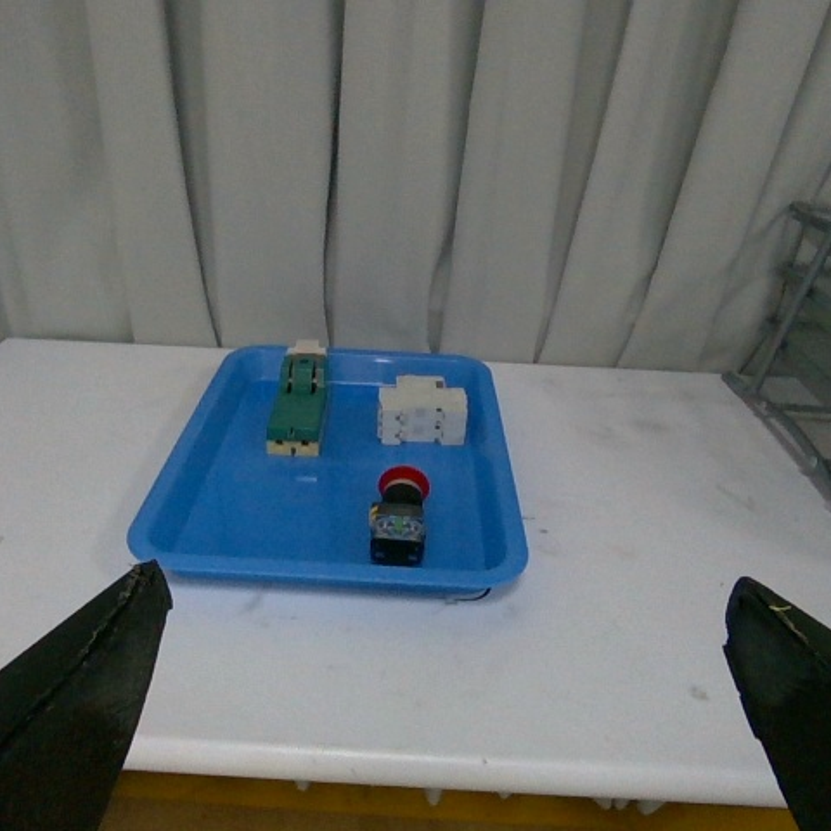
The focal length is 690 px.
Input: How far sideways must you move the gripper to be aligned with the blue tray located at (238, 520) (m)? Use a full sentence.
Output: The left/right gap between the gripper fingers and the blue tray measures 0.109 m left.
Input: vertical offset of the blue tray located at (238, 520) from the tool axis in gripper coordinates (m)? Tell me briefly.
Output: It's 0.250 m down.
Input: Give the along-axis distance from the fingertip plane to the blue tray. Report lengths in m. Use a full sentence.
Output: Ignoring sideways offset, the blue tray is ahead of the fingertips along the tool axis by 0.335 m.
